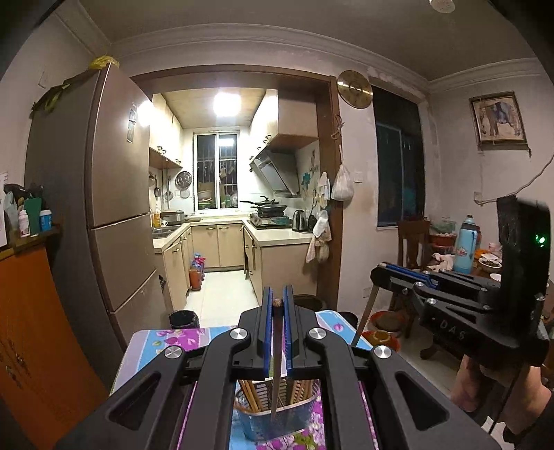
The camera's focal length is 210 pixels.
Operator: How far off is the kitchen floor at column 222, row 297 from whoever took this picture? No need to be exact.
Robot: 237 cm
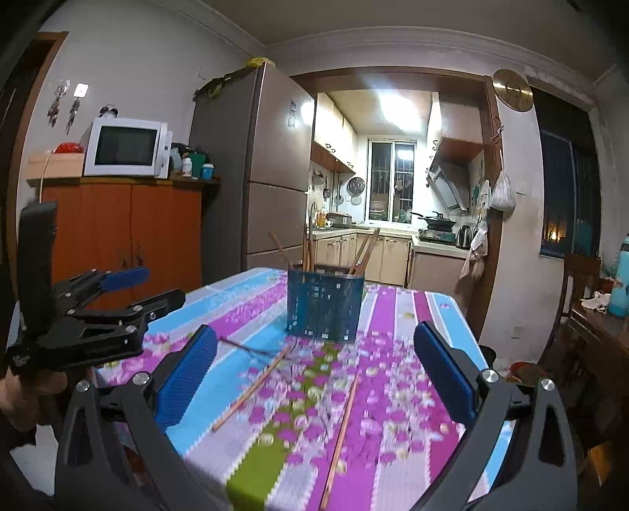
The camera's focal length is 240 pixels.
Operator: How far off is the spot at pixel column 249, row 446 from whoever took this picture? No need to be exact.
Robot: 20 cm
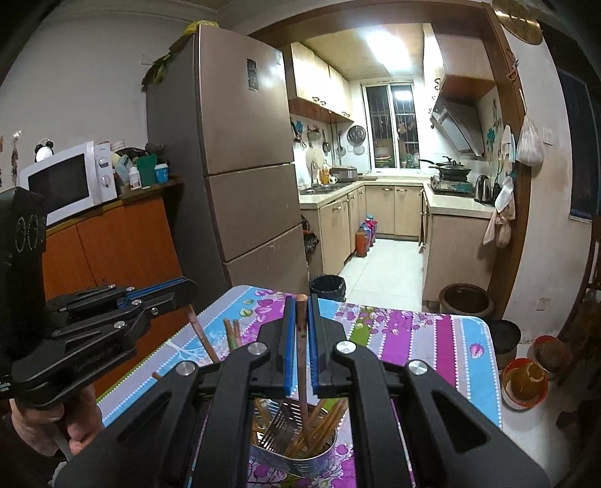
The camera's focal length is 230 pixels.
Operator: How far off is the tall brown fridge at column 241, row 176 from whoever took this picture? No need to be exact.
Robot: 88 cm
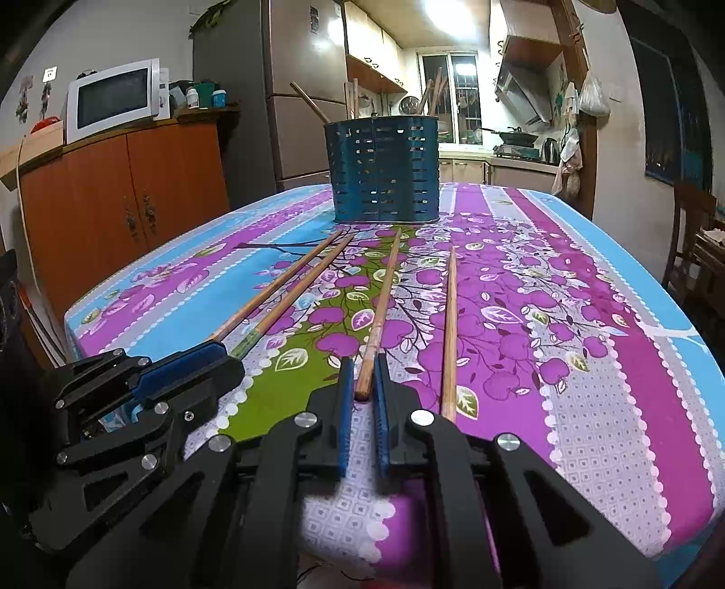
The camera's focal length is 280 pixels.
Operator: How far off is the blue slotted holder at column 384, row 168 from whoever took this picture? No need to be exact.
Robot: 31 cm
